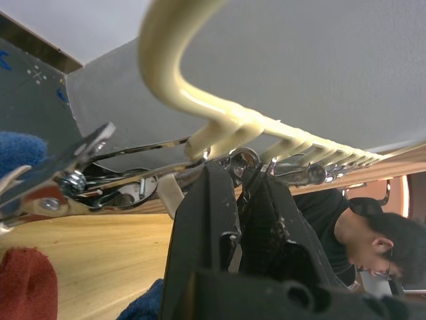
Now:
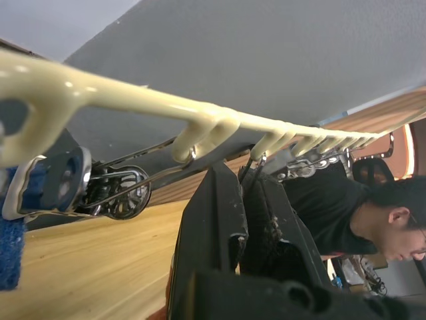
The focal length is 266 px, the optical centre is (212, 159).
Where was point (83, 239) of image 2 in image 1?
[93, 233]
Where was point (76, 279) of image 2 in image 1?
[82, 270]
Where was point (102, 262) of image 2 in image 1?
[107, 258]
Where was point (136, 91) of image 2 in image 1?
moved
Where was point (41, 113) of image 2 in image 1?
moved
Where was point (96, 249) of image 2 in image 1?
[104, 245]
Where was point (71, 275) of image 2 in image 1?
[78, 265]
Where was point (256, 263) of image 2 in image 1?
on the gripper
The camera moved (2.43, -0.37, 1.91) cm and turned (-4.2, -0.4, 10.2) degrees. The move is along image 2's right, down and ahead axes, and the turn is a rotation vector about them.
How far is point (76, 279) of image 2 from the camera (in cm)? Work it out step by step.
In image 1: (82, 270)
Lens distortion: small
Corrected for the turn = (82, 270) rotated by (4.2, 0.4, -10.2) degrees = (107, 268)
Shift in x = 107 - 76 = 31 px
Pixels from centre = 107 - 212 = -105 px
Depth = (focal length * move right - pixels from centre * move ahead) / shift = (266 * 2.43 - (-105) * 1.91) / 31 = (646.38 - (-200.55)) / 31 = 846.93 / 31 = 27.3 cm
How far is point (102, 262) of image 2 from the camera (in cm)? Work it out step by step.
In image 1: (107, 258)
Lens distortion: small
Corrected for the turn = (107, 258) rotated by (4.2, 0.4, -10.2) degrees = (129, 252)
Shift in x = 129 - 102 = 27 px
Pixels from centre = 129 - 212 = -83 px
Depth = (focal length * move right - pixels from centre * move ahead) / shift = (266 * 2.43 - (-83) * 1.91) / 27 = (646.38 - (-158.53)) / 27 = 804.91 / 27 = 29.8 cm
